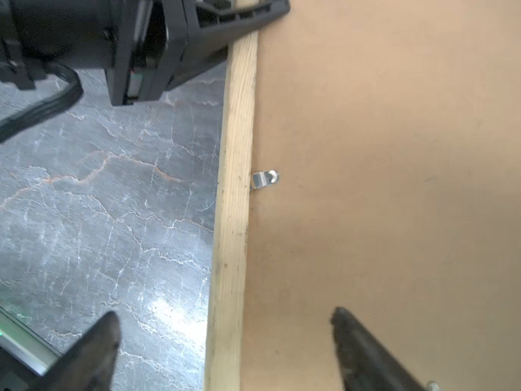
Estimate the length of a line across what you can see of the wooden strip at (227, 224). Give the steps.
Physical span ≈ 1.7 cm
Edge pixels: (214, 224), (247, 225)
Span in the image = √((247 - 214)² + (225 - 224)²) = 33 px
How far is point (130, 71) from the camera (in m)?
0.125
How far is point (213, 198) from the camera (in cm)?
24.0
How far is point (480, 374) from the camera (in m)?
0.162
